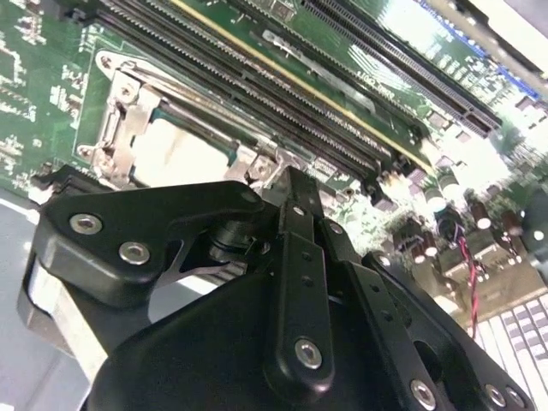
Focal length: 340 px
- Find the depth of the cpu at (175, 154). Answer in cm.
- It's about 16.5 centimetres away.
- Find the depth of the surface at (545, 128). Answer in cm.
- It's about 13.9 centimetres away.
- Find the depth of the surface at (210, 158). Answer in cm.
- It's about 16.4 centimetres away.
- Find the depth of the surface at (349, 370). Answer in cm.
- It's about 7.1 centimetres away.
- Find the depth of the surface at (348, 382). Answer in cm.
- It's about 6.8 centimetres away.
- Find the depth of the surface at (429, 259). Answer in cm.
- It's about 19.4 centimetres away.
